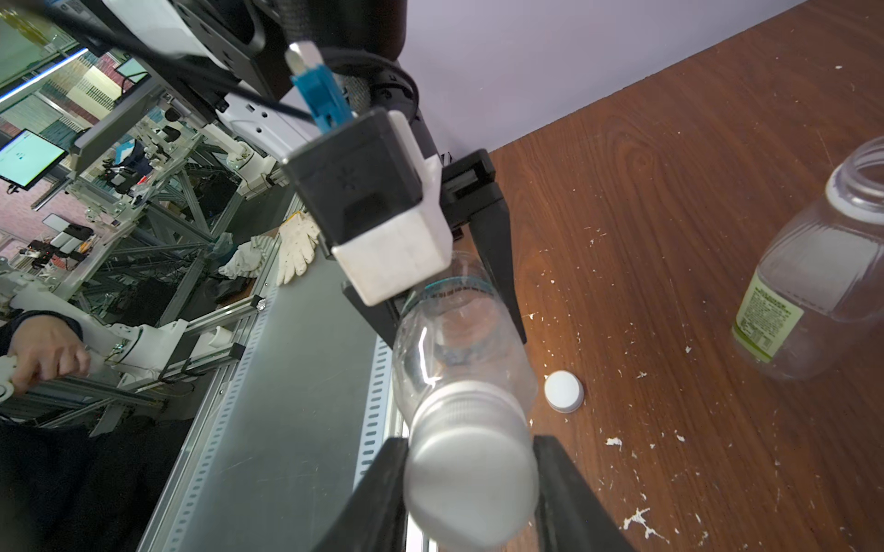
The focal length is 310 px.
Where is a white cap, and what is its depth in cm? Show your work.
Position in the image: (563, 389)
Endpoints: (548, 401), (579, 381)
Size in the image = √((579 − 548)² + (401 − 381)²) = 37 px
Physical size ≈ 3.8 cm
Depth = focal length × physical size ÷ size in the image = 310 × 3.8 ÷ 37 = 31.8 cm
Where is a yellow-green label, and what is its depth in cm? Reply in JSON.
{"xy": [769, 317], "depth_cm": 22.2}
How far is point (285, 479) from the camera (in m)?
0.45
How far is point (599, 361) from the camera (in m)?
0.34
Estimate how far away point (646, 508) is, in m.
0.26
